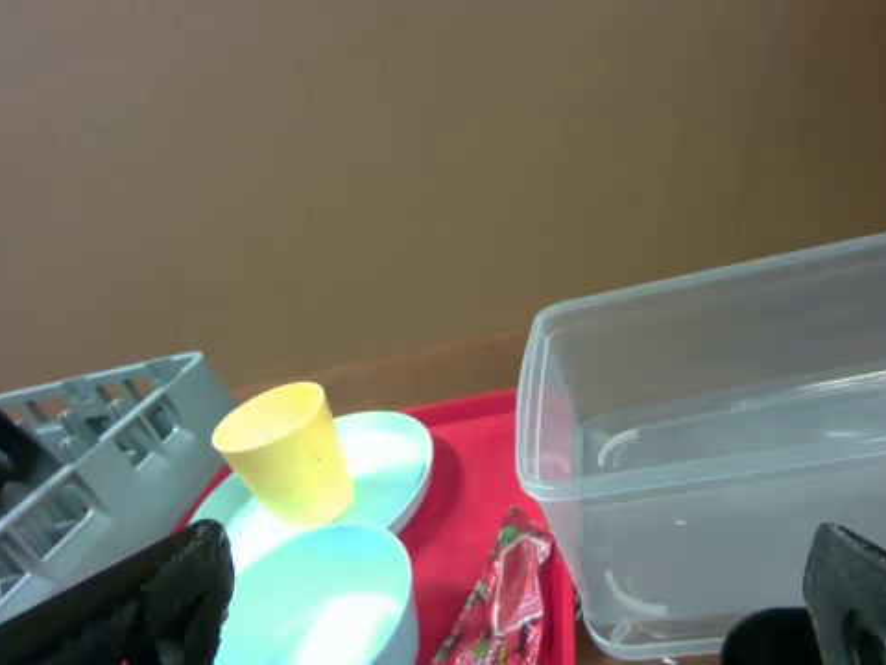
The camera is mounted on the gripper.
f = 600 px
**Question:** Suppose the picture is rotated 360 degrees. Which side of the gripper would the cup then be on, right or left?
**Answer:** left

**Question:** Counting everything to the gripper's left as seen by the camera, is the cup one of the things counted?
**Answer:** yes

